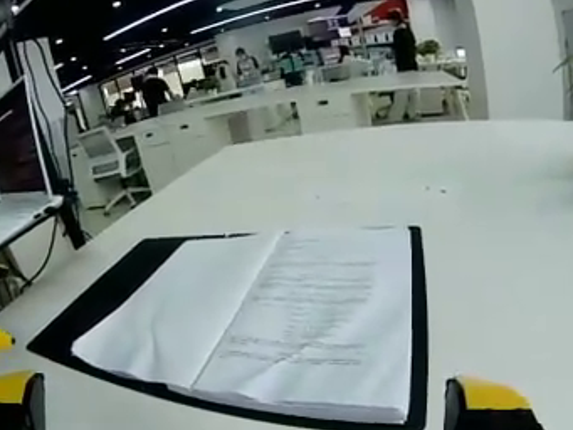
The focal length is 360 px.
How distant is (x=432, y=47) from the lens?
4.76 meters

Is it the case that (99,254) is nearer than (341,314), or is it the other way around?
(341,314)

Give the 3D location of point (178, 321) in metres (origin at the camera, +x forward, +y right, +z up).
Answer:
(0.379, -0.121, -0.122)

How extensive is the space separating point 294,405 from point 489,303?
223mm

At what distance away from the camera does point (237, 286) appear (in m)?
0.42

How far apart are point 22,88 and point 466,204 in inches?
31.03

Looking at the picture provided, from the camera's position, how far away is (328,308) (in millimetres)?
352

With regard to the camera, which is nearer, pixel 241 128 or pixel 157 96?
pixel 241 128

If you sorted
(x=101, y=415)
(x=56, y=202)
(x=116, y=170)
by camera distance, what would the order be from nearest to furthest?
(x=101, y=415) < (x=56, y=202) < (x=116, y=170)

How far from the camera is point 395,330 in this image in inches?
11.91

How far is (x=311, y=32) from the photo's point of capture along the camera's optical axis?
4865mm

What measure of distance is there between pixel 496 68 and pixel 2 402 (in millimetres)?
2995

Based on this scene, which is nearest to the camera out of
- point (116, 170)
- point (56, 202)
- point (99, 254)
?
point (56, 202)

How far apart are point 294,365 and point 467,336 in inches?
6.46

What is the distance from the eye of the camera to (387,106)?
15.197 ft

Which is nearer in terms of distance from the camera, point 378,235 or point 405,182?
point 378,235

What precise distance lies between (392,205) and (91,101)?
5.95 m

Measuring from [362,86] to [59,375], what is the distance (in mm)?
2656

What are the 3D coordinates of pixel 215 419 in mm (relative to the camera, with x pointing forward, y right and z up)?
(258, -55, -171)

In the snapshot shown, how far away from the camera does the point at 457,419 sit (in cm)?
7.3

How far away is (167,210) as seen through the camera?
775 mm

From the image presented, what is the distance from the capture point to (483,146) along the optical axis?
2.520 ft

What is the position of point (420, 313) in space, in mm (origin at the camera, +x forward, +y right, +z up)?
(328, 137, -96)
